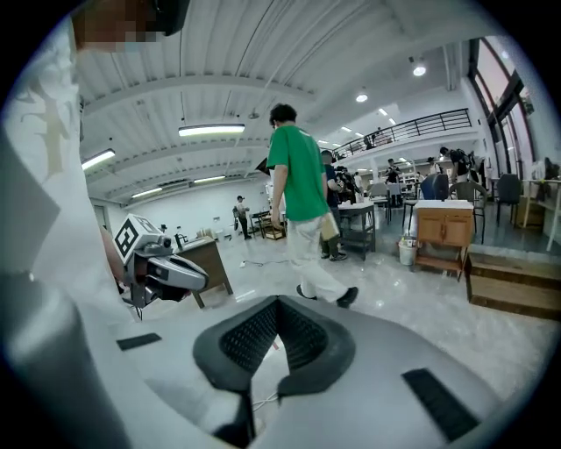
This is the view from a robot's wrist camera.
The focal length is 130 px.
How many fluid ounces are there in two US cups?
There are 16 US fluid ounces in two US cups.
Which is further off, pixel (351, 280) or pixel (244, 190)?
Pixel (244, 190)
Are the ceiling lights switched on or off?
Switched on
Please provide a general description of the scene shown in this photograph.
A person in a green shirt and light trousers walks across a spacious room, with other people, tables and chairs visible in the background. A wooden cabinet and wooden steps stand to the right, and a device bearing a black-and-white square marker is visible to the left. The dark jaws of a gripper occupy the lower foreground.
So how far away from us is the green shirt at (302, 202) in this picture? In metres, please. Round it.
0.9 m
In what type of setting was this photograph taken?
It was taken indoors, in a large workshop-like hall with a glossy, light-coloured floor.
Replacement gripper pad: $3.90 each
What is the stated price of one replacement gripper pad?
The stated price of one replacement gripper pad is $3.90.
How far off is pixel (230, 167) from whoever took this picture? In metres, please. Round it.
4.5 m
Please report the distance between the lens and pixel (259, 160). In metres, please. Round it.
4.4 m
